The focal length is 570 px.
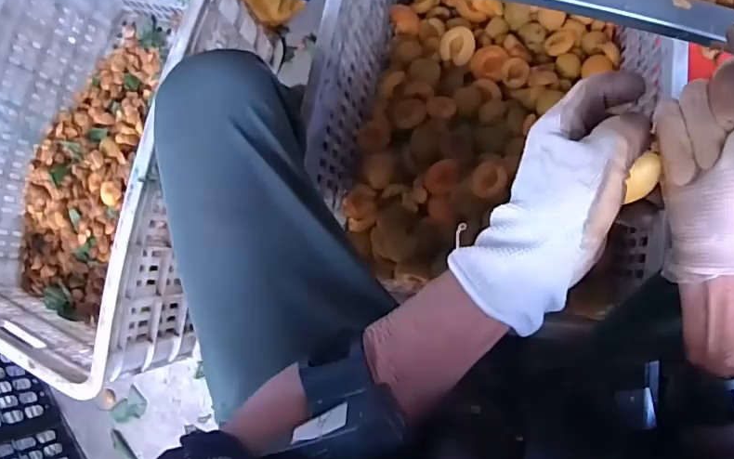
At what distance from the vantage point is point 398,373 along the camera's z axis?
0.276 m

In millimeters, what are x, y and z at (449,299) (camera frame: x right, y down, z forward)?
(40, 35, 280)

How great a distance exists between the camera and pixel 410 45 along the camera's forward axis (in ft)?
2.425

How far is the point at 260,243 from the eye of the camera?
0.391 meters

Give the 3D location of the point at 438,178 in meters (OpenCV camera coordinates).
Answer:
(0.082, -0.059, 0.651)

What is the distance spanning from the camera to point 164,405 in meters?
0.852

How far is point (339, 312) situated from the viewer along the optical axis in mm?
410

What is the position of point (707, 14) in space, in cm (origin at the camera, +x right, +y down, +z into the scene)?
(22.1, -13.9, 30.7)

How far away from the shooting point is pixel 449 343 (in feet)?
0.911

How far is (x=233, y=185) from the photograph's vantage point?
38.3 centimetres

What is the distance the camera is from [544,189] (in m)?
0.265

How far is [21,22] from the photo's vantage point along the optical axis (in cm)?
68.5
